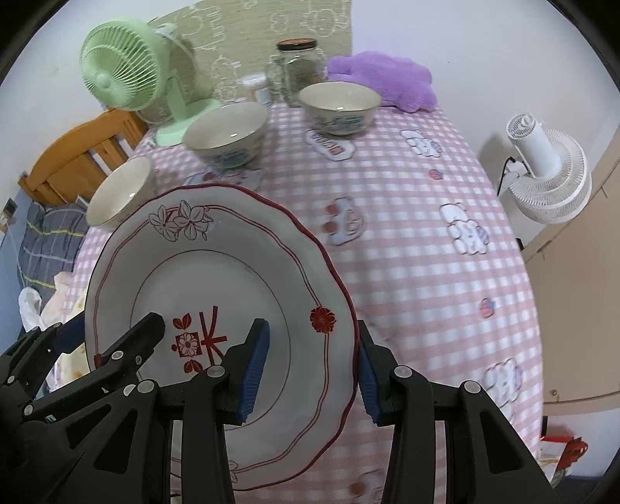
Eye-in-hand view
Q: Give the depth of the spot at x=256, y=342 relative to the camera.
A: 98 mm
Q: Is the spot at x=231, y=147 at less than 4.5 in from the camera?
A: no
